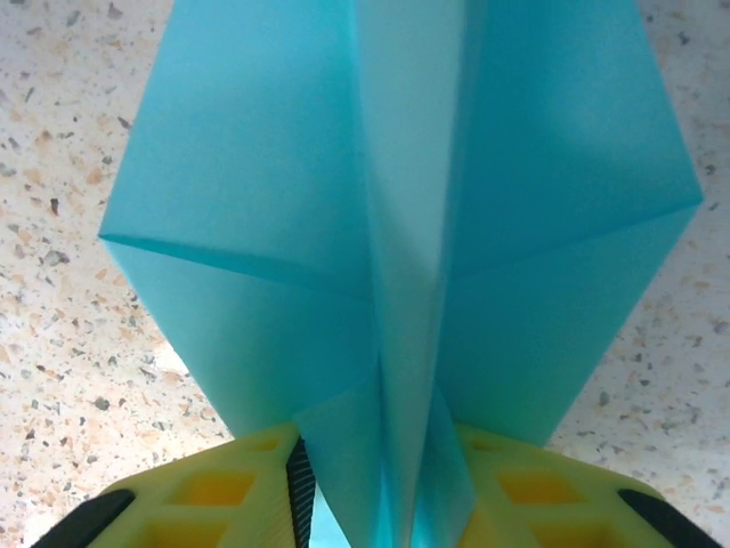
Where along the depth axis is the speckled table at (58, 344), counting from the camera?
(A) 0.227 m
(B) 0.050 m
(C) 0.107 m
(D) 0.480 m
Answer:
C
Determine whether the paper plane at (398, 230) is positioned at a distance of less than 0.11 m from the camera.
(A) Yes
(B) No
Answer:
A
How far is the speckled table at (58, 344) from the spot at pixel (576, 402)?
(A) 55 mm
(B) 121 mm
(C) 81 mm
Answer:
B
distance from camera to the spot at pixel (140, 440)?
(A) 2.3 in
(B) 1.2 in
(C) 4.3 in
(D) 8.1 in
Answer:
C
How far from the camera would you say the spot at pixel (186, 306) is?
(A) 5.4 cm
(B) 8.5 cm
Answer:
B
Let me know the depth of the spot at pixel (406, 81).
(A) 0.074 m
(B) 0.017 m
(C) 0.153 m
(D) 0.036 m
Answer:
A
